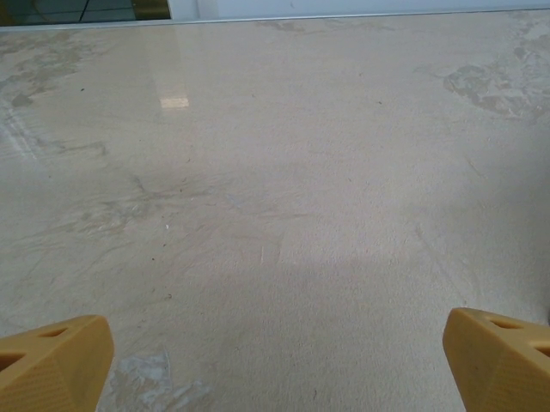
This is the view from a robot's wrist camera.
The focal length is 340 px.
Of pixel (308,203) and pixel (284,370), the one with the larger depth is pixel (308,203).
The distance from the camera to pixel (271,290) is 0.173 m.
The range from the camera to pixel (432,372) is 0.149 m.
The camera is separated from pixel (197,123) by 0.257 m.
Of pixel (229,204) and pixel (460,336), the camera is closer to pixel (460,336).
The distance from pixel (197,123) to pixel (432,372) is 0.217 m.
